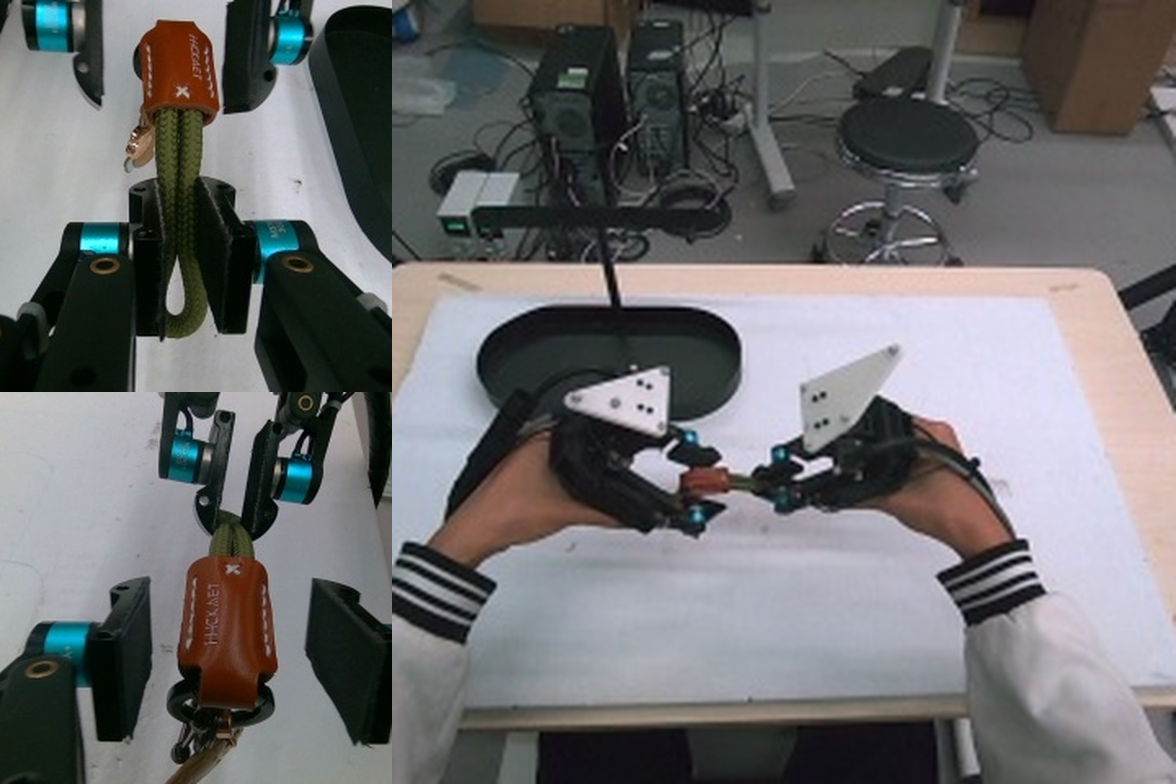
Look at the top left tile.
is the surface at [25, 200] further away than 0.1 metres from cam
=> yes
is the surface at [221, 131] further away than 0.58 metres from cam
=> no
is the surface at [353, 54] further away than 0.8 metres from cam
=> no
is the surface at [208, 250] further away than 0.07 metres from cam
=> yes
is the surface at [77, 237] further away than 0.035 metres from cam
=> yes
